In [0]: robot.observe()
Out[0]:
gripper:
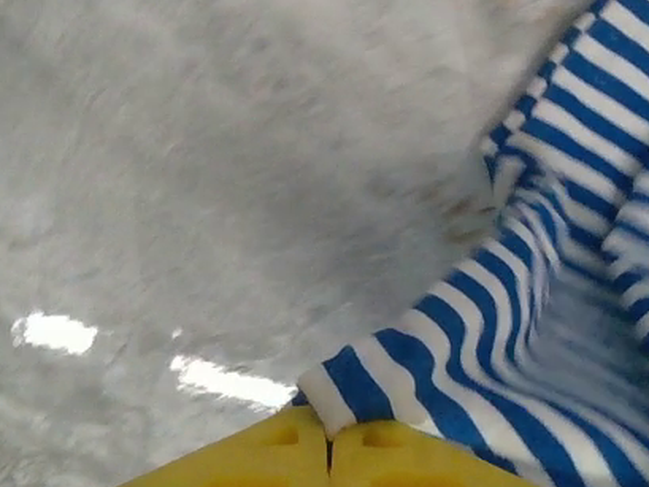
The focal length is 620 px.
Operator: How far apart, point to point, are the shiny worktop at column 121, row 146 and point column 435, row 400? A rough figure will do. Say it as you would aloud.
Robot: ninety-three millimetres
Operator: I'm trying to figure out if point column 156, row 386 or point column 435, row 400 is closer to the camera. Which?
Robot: point column 435, row 400
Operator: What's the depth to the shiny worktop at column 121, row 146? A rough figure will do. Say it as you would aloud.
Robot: one hundred forty-five millimetres
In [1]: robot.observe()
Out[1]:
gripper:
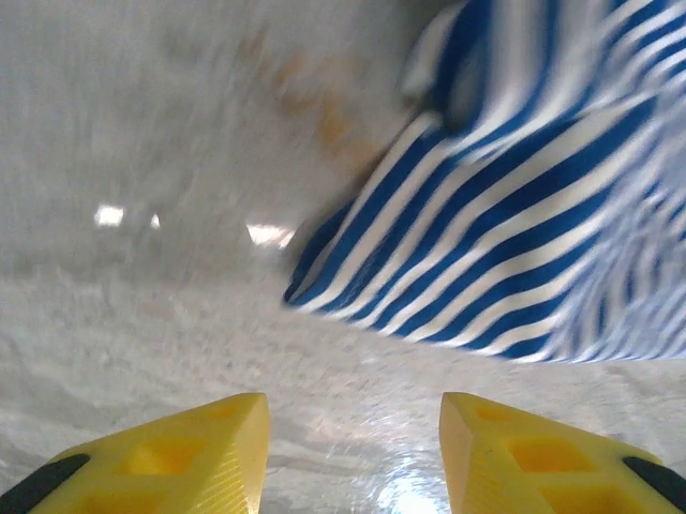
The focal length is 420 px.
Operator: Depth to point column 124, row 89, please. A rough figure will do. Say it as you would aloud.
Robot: eighty-two millimetres
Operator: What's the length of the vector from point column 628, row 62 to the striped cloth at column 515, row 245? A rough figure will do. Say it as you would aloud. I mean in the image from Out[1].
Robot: fifty-one millimetres
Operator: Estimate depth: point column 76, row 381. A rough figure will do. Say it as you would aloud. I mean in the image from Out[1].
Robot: one hundred seventeen millimetres
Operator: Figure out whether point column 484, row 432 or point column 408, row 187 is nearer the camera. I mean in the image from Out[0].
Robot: point column 484, row 432
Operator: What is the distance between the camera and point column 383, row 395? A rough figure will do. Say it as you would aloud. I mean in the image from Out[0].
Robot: eighty-seven millimetres
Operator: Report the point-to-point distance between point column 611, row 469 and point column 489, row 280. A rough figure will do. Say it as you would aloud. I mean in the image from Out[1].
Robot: sixty-four millimetres
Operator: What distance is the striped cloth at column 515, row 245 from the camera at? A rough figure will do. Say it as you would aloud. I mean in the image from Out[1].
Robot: one hundred fourteen millimetres
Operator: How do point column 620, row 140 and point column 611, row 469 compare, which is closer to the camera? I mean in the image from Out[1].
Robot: point column 611, row 469
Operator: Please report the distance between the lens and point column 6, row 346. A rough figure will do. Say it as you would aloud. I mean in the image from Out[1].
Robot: one hundred seven millimetres
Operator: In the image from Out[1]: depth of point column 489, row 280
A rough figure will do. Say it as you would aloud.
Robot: one hundred nineteen millimetres
